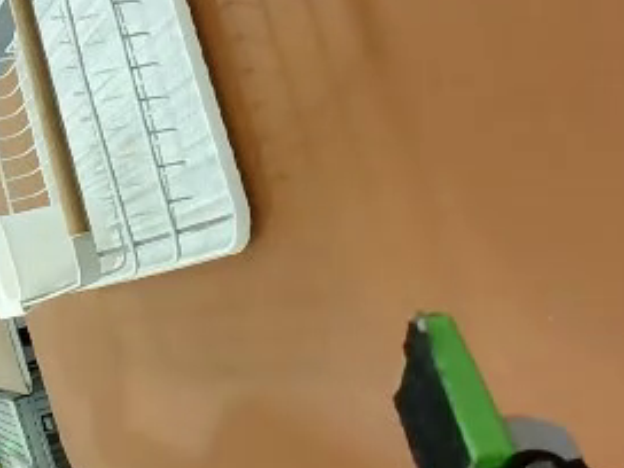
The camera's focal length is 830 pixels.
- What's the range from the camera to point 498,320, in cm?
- 42.5cm
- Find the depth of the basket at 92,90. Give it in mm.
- 833mm
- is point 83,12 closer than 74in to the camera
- yes
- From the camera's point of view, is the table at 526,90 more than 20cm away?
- yes
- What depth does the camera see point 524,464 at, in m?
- 0.108m
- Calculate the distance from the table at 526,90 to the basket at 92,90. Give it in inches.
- 22.4in
